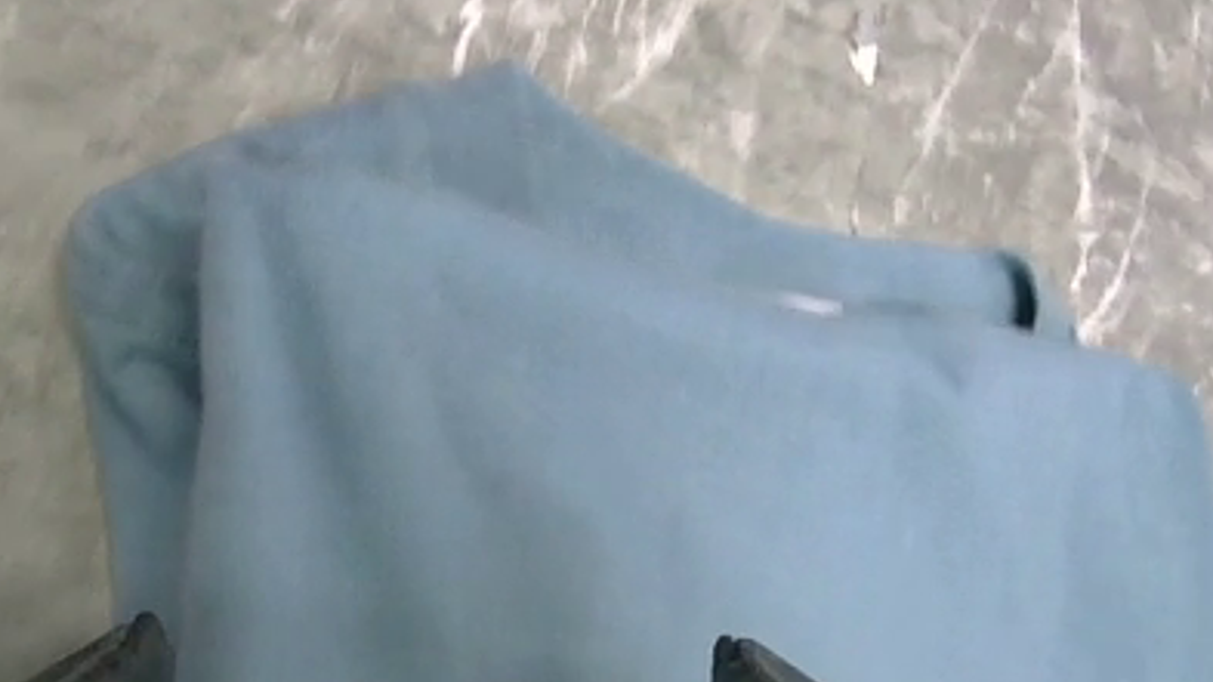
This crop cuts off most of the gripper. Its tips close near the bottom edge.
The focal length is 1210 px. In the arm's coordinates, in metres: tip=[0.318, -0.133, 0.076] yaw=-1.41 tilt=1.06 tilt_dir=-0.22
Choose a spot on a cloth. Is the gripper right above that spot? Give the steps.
Cloth: at (476, 415)
Going straight down, the gripper lands at: (317, 645)
Error right in the picture ≈ 0.025 m
Error up in the picture ≈ 0.035 m
Picture right, in the arm's axes = (cos(yaw), sin(yaw)) = (cos(-1.41), sin(-1.41)) = (0.160, -0.987)
Picture up, in the arm's axes = (-sin(yaw), cos(yaw)) = (0.987, 0.160)
Move = error right × picture right + error up × picture up = 0.025 × (0.160, -0.987) + 0.035 × (0.987, 0.160) = (0.039, -0.019) m
Goal = tip + move = (0.318, -0.133) + (0.039, -0.019) = (0.357, -0.152) m
Distance to move = √(0.039² + (-0.019)²) = 0.043 m
Lined up (within 0.02 m)? 0.043 ≥ 0.02, so no
